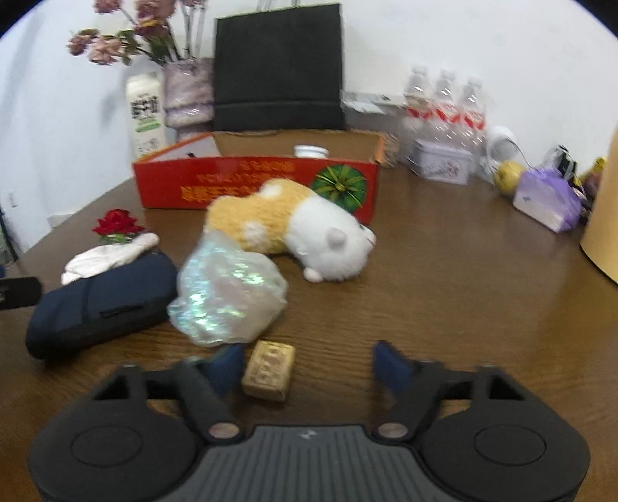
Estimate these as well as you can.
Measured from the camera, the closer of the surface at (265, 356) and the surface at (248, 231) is the surface at (265, 356).
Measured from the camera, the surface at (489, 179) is 19.7 inches away.
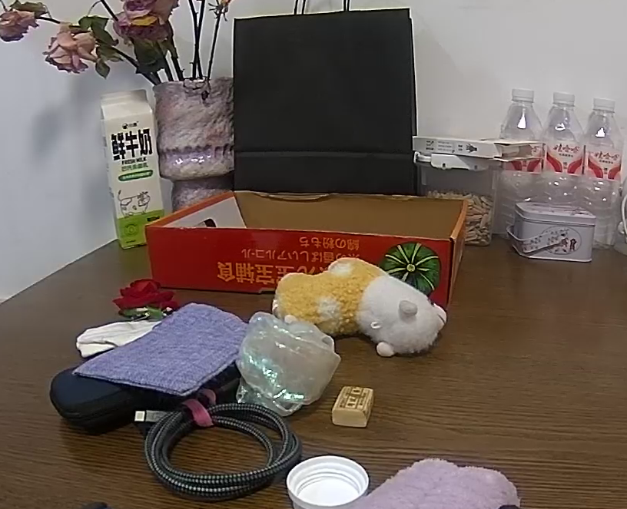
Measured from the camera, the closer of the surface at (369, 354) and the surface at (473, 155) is the surface at (369, 354).
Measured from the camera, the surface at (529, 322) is 19.9 inches away.
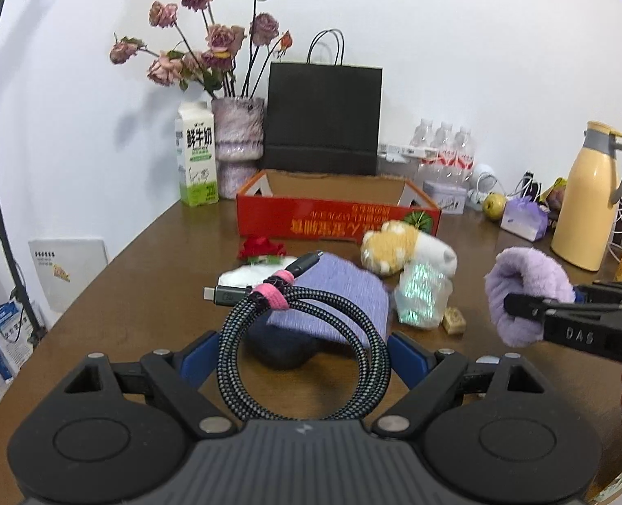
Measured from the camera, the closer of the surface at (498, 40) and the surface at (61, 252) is the surface at (498, 40).
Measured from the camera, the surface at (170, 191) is 31.0 inches away.
